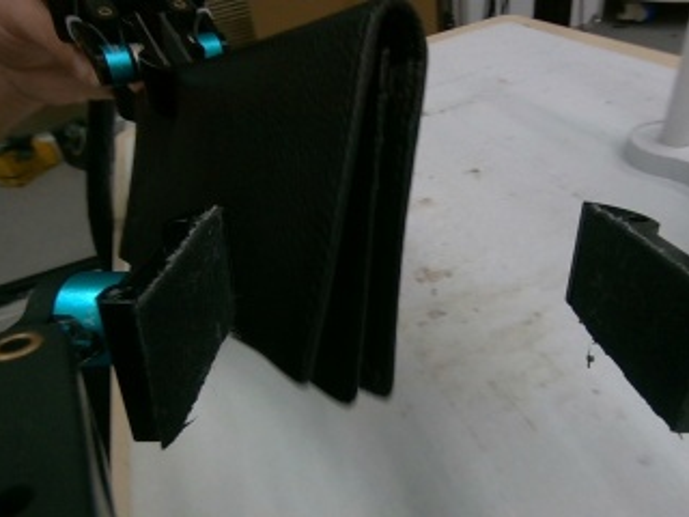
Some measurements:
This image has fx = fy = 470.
<question>What's the difference between how far the surface at x=507, y=255 is and how far the surface at x=26, y=440 is from the camera? Tell me briefly.</question>
<answer>About 9in.</answer>
<question>Range to the surface at x=369, y=164? Tell me briefly.</question>
<answer>It's 4in away.</answer>
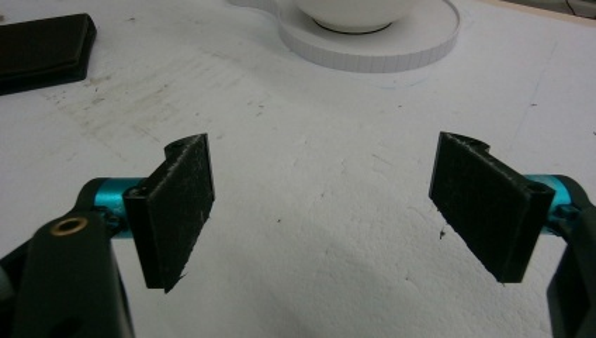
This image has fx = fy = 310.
<question>Range to the surface at x=127, y=141? Tell me briefly.</question>
<answer>It's 8in away.</answer>
